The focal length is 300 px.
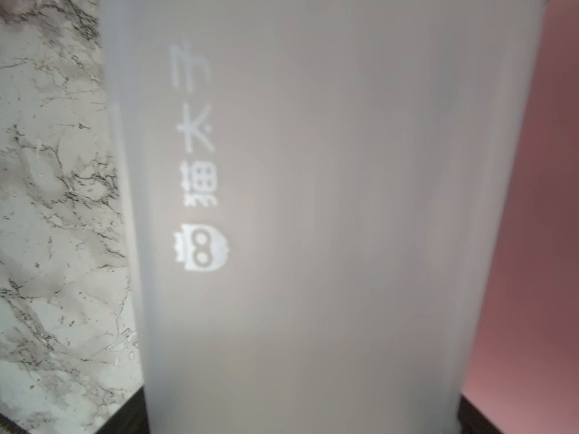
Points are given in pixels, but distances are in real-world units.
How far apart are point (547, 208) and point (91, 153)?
28.3 cm

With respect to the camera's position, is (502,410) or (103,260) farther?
(103,260)

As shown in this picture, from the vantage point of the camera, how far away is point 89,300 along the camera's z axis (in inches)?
8.61

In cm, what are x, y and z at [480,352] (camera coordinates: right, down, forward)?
(9.3, 6.2, 14.6)

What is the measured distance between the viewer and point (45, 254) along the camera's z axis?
0.765 feet

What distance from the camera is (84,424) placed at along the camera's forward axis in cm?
21.8

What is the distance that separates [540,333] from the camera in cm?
13.9

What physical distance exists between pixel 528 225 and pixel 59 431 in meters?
0.339

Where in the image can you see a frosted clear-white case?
(318,235)

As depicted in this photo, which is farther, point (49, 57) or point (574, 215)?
point (49, 57)

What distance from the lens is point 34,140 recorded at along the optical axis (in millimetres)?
239

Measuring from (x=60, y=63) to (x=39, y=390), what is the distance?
24.1 centimetres

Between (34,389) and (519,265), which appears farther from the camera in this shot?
(34,389)

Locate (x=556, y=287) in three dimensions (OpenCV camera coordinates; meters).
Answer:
(0.123, 0.030, 0.138)

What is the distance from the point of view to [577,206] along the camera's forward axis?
0.137m

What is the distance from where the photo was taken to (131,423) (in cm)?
6.9

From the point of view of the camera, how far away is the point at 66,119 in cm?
23.0

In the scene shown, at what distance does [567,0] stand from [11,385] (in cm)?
43.5
